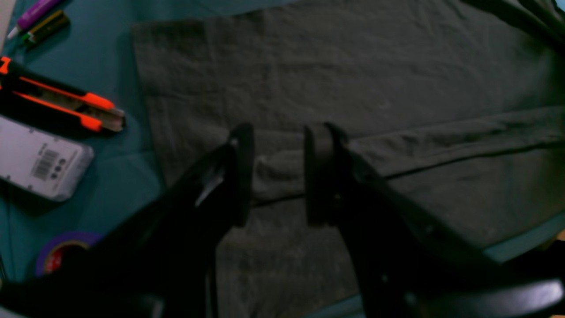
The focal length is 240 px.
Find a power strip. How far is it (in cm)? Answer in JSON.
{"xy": [46, 160], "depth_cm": 19.0}
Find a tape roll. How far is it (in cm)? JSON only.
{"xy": [71, 243], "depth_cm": 18.1}
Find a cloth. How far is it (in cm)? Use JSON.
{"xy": [434, 82], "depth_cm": 26.6}
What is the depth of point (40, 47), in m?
0.23
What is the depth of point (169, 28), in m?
0.24
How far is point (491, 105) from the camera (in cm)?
26.6
